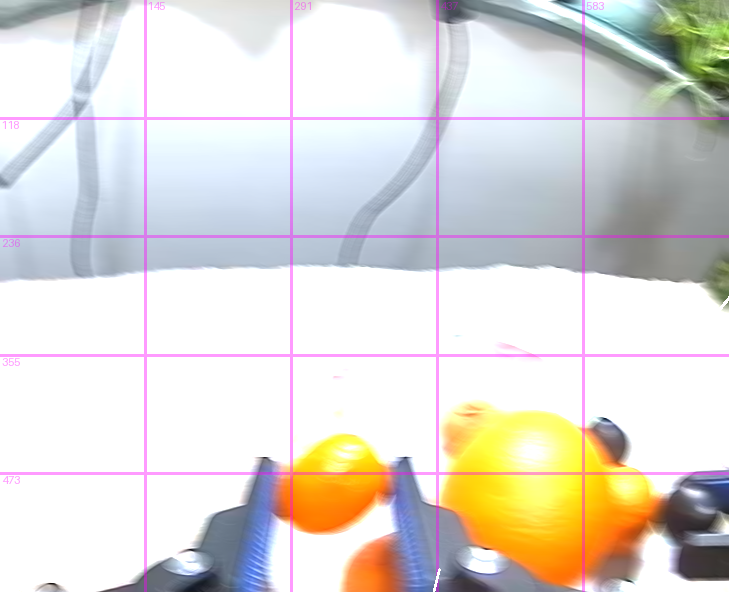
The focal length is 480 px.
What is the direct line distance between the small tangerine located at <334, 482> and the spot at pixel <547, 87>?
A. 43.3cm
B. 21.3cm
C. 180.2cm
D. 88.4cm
A. 43.3cm
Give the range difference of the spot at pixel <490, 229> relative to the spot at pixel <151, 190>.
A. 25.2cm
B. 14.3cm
B. 14.3cm
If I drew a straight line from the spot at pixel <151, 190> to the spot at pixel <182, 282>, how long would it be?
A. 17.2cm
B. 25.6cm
A. 17.2cm
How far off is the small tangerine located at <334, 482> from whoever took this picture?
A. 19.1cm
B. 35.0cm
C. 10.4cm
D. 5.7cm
C. 10.4cm
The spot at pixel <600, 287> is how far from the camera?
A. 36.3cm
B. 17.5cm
A. 36.3cm
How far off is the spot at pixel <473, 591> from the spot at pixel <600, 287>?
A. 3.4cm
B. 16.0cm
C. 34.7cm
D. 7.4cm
C. 34.7cm
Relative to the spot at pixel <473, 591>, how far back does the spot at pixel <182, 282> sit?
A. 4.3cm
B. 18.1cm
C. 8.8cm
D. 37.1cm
B. 18.1cm
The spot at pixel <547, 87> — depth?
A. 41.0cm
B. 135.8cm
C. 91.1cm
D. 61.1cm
A. 41.0cm
